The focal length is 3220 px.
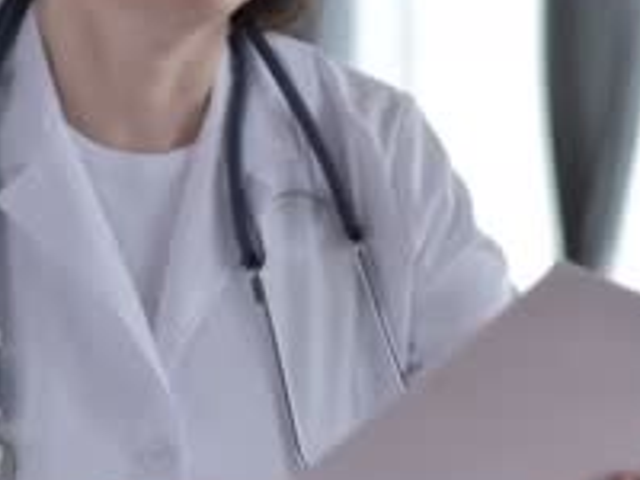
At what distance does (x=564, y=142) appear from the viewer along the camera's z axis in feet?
16.4

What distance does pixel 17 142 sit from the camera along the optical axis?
2282 mm

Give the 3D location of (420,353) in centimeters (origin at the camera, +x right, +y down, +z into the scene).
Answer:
(7, 8, 237)

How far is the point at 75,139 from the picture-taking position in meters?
2.34

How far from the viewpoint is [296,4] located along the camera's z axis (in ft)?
8.22

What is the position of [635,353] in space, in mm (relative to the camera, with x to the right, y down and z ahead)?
(164, 59, 1682)

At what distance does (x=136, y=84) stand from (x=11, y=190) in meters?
0.17

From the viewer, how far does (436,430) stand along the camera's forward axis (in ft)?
5.36

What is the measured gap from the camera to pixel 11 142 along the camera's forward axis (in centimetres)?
228

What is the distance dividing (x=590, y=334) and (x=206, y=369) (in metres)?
0.66

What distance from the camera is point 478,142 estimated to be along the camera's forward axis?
5.74 metres

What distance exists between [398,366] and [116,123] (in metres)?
0.27

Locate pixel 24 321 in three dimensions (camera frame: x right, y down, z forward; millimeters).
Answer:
(-205, 57, 2228)

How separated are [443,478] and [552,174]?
3.41m

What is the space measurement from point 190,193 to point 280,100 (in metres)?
0.13

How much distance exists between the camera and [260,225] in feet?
7.57

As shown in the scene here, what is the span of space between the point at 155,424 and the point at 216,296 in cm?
12

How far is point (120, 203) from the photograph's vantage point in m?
2.33
